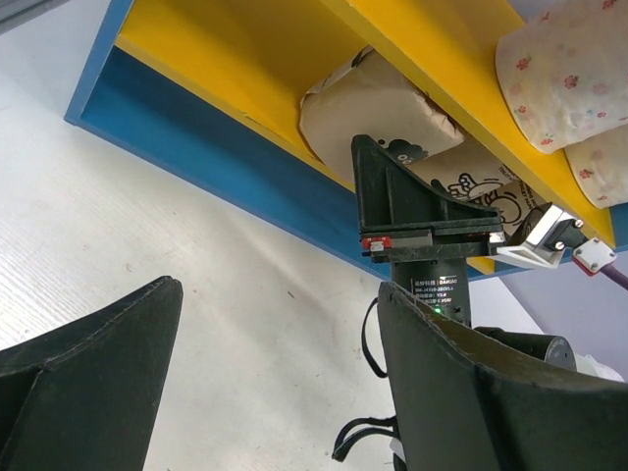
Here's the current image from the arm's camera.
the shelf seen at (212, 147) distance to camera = 48.4 cm
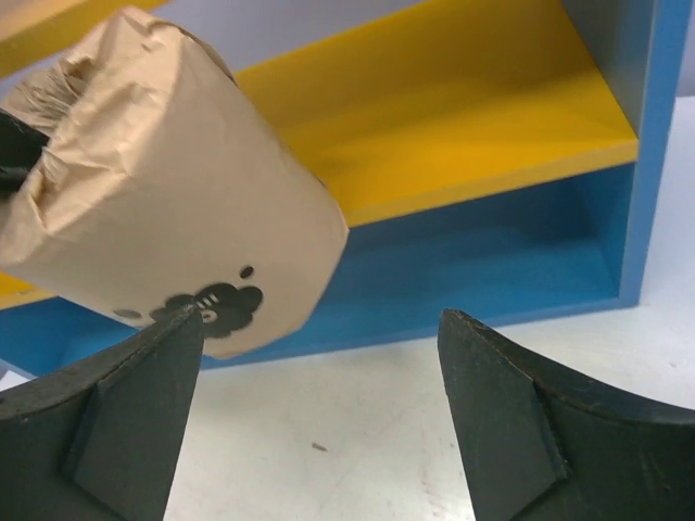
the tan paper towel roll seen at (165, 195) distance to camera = 14.2 cm
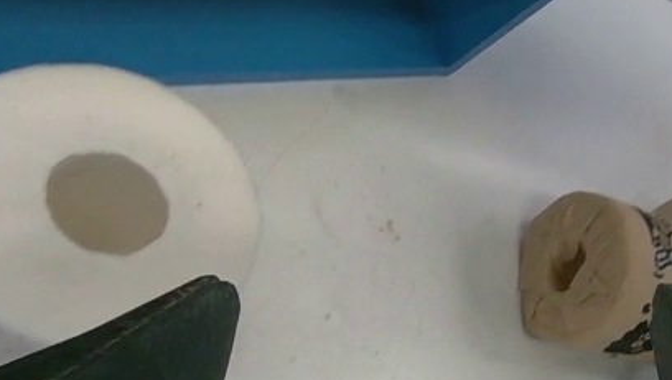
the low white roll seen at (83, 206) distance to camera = 26.5 cm
